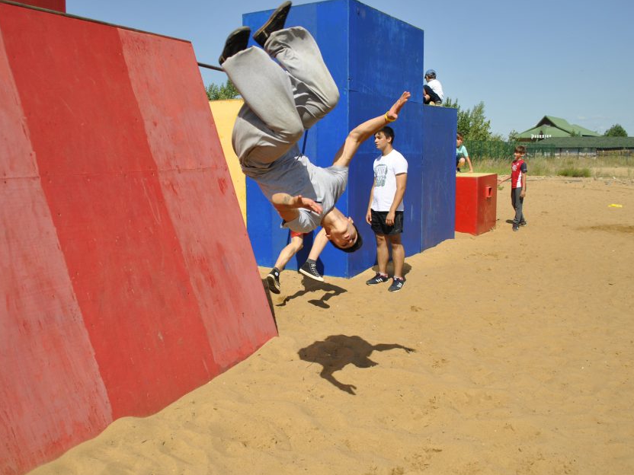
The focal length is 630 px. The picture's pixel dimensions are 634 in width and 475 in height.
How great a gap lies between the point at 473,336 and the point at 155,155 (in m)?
3.52

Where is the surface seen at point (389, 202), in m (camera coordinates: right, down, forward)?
(0.93, -0.45, 8.18)

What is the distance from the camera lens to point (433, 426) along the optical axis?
434 centimetres

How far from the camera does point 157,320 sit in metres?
4.59

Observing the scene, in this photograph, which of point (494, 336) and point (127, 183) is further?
point (494, 336)

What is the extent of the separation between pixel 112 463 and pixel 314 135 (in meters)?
5.63

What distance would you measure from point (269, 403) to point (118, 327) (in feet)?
3.94

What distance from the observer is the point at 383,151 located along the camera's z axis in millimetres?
8330

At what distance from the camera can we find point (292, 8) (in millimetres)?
8620

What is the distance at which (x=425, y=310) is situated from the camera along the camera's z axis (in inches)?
282

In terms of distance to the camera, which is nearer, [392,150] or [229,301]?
[229,301]

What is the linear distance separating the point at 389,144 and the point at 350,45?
4.55 ft

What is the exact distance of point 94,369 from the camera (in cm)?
406

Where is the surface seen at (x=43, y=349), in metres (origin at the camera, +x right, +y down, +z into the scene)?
(-1.70, 0.70, 3.85)

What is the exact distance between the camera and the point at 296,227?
509 cm

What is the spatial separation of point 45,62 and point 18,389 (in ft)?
7.45

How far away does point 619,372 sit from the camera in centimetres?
539

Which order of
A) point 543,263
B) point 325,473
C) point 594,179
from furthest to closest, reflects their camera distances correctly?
1. point 594,179
2. point 543,263
3. point 325,473

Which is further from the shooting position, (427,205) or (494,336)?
(427,205)

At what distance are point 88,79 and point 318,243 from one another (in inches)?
149

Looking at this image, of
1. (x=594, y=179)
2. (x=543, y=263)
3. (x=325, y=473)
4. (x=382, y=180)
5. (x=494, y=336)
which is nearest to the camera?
(x=325, y=473)

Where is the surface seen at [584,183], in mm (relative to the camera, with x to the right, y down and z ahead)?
(10666, -2145, 25502)

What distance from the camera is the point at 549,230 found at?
1365 cm
